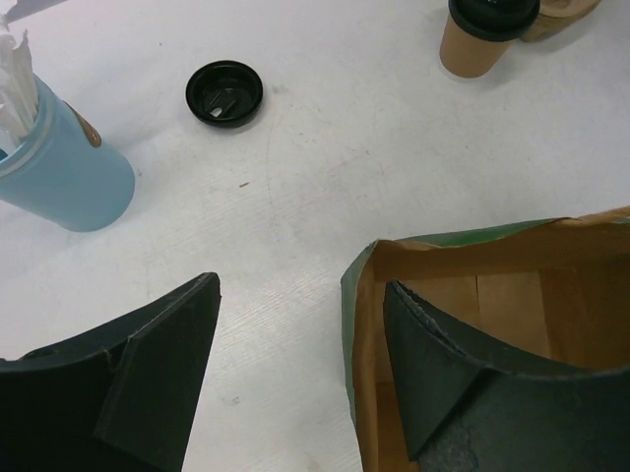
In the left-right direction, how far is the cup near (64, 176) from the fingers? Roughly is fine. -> 0.22 metres to the left
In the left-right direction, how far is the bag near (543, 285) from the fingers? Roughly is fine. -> 0.23 metres to the right
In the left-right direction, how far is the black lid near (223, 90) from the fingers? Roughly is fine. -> 0.11 metres to the left
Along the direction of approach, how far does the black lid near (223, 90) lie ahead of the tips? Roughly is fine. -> 0.35 metres
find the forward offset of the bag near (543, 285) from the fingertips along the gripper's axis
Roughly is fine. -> 0.13 metres
